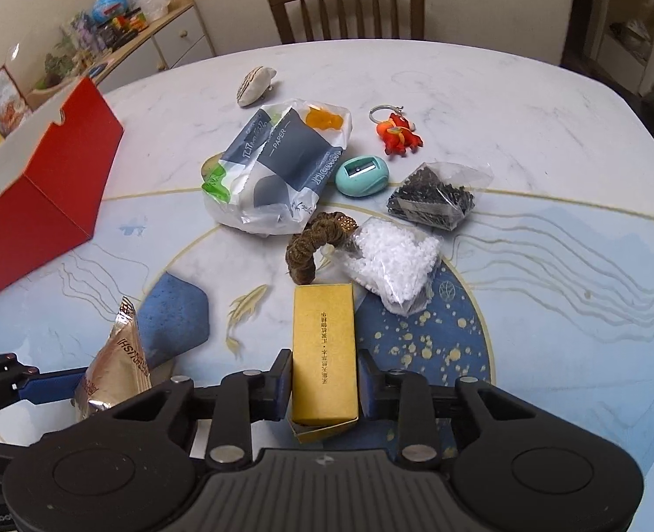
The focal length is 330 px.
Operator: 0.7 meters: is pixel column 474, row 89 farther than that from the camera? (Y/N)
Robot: N
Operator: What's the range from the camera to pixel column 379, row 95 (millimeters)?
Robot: approximately 311 millimeters
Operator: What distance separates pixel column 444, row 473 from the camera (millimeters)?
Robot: approximately 51 millimeters
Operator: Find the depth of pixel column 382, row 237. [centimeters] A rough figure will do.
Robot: approximately 19 centimeters
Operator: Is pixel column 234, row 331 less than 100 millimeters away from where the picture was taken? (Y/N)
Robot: N
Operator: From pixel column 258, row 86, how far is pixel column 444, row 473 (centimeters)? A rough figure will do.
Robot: approximately 36 centimeters
